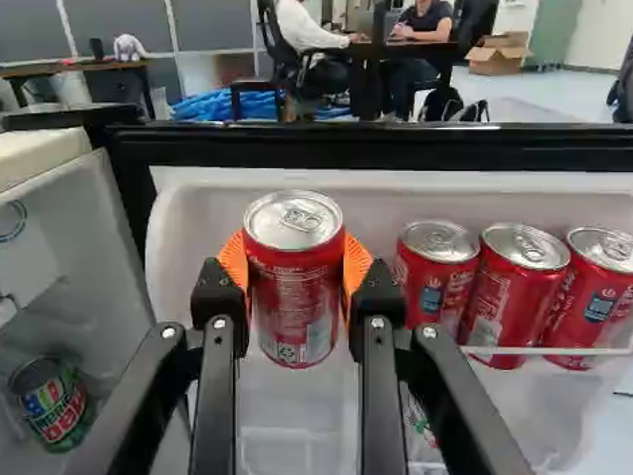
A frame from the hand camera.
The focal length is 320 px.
Question: Moving the endmost can at column 291, row 226 only sideways to close the gap with the red can at column 524, row 260, does it go right or left?
Answer: right

Question: Suppose someone pokes the green can at column 49, row 390 so it slides left in the picture; does it go away from the centre or toward the centre of the frame?
Answer: away from the centre

Question: Does nudging the red can at column 524, row 260 on its left side, as the camera sees it, move it closer or farther, relative to the green can at column 49, row 390?
Answer: farther

Question: If a scanner read this picture from top to bottom, which of the red can at column 524, row 260 or the green can at column 49, row 390 would get scanned last?
Answer: the green can

